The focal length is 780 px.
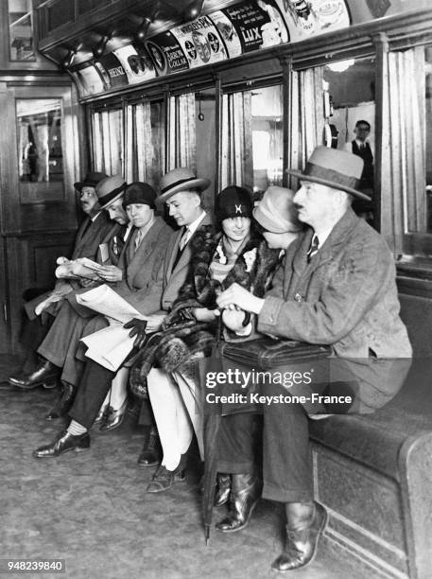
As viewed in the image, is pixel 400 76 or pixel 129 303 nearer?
pixel 400 76

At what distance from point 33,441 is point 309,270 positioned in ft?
8.30

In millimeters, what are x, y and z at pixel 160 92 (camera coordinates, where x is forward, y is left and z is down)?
(6688, 476, -1681)

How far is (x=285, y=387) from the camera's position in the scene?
348 centimetres

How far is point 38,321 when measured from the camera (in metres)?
6.41

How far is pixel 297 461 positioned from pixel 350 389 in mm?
404

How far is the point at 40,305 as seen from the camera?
20.7ft

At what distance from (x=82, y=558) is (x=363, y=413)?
1445 mm

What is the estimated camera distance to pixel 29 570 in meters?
3.46

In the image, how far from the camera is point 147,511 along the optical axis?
4125 millimetres

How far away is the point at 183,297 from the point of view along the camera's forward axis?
4.82 m

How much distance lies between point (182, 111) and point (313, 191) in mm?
2981

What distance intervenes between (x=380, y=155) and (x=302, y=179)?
725 mm

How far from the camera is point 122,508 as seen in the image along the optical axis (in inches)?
164

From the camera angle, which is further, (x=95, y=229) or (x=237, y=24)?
(x=95, y=229)

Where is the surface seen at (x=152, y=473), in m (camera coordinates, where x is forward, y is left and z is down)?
(4.66, 0.38, 1.09)

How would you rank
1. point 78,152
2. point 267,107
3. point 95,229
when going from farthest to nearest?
1. point 78,152
2. point 95,229
3. point 267,107

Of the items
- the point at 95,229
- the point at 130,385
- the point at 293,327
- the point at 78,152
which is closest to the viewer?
the point at 293,327

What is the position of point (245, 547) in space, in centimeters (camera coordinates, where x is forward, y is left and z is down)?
(367, -14, 120)

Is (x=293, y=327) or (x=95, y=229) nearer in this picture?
(x=293, y=327)

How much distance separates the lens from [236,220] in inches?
174

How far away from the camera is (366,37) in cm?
425

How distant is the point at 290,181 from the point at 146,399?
172 centimetres
